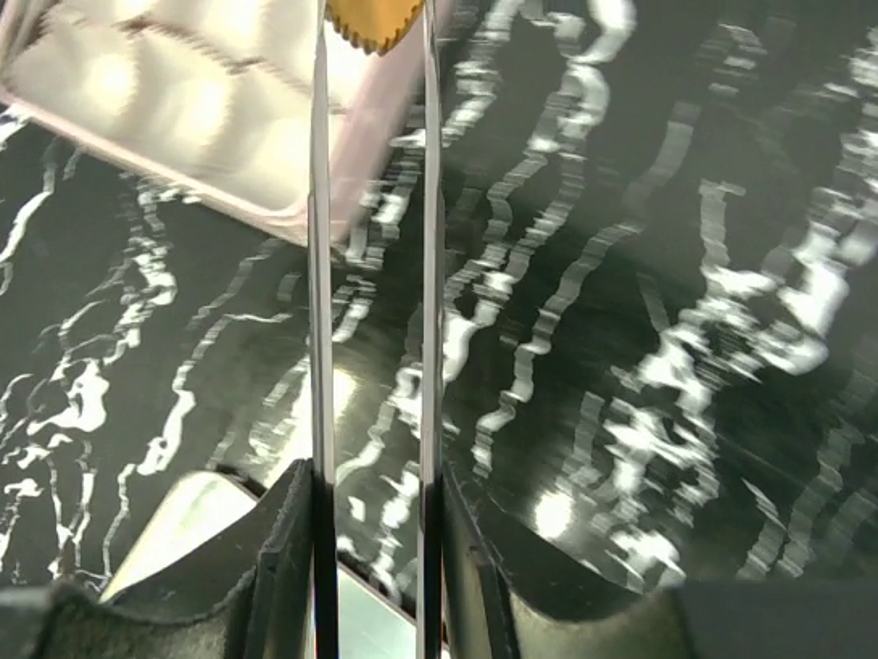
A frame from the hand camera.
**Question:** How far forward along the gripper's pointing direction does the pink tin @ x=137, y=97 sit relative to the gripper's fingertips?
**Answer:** Estimated 0.229 m.

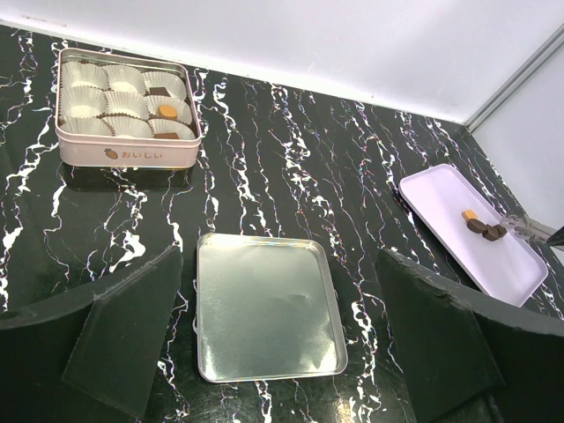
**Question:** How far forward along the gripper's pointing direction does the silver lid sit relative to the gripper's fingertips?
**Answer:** Estimated 0.109 m.

